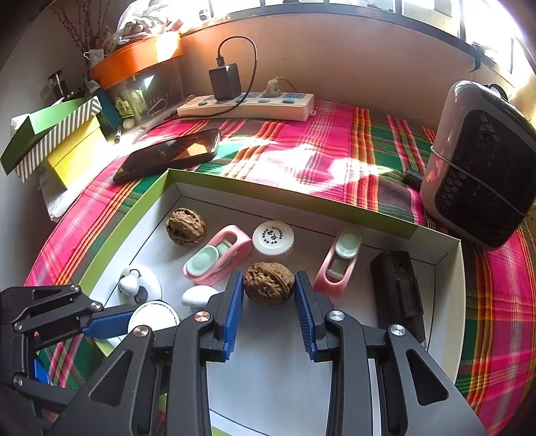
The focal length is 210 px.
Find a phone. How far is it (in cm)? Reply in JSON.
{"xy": [188, 150], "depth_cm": 23.4}
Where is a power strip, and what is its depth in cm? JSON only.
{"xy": [294, 106], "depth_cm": 26.4}
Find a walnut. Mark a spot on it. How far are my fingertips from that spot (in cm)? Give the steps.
Where the fingertips would meet: at (268, 282), depth ≈ 12.9 cm
Walnut: at (268, 282), depth ≈ 10.6 cm
Forward = object depth − fingertip depth = 10.6 − 12.9 = -2.3 cm
Right of the fingertips ≈ 0.0 cm
Down from the fingertips ≈ -0.6 cm
Distance = √(forward² + right² + down²) = √((-2.3)² + 0.0² + (-0.6)²) = 2.4 cm
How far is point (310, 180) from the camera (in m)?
0.190
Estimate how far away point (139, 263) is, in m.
0.148
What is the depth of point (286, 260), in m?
0.139
